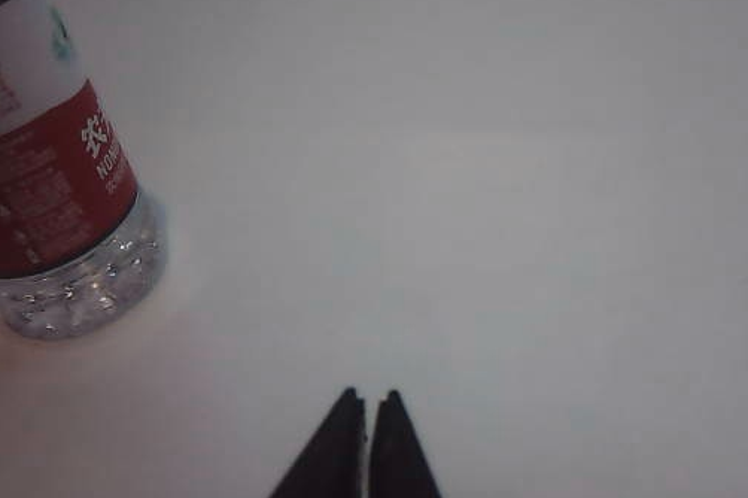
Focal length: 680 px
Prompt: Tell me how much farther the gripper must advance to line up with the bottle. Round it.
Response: 0.11 meters.

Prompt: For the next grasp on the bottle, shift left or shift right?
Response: Left.

